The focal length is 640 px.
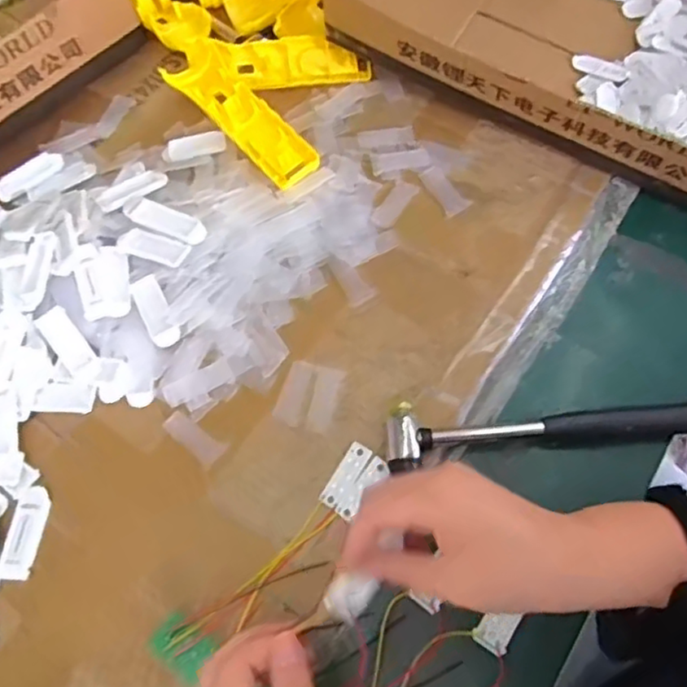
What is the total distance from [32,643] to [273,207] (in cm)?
34.1

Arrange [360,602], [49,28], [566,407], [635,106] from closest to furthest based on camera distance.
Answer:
[360,602], [566,407], [635,106], [49,28]

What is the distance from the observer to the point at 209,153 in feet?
1.875

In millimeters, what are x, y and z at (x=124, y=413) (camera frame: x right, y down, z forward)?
(-156, 50, 486)

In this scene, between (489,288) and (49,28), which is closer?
(489,288)

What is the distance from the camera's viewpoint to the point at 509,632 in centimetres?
39.6

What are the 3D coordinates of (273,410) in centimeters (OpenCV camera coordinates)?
(-4.9, 4.8, 47.2)

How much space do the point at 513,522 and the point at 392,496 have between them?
6.3 cm

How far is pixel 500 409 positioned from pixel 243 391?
0.186m

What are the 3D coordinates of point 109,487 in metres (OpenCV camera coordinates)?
(-0.159, 0.098, 0.467)

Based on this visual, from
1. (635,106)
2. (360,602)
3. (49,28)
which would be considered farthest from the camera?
(49,28)

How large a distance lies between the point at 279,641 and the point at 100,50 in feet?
1.753

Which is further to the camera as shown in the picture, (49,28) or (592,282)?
(49,28)

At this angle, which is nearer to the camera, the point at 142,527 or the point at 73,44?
the point at 142,527

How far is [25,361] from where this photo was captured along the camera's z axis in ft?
1.626

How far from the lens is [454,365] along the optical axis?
0.474m

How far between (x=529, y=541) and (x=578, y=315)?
0.715 feet

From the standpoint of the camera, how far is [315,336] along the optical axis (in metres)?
0.490

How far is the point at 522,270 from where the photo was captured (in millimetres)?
488

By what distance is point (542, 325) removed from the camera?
1.564 feet

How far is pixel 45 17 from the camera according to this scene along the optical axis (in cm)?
55.4

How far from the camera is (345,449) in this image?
45.9 centimetres

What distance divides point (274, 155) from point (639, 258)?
309 millimetres
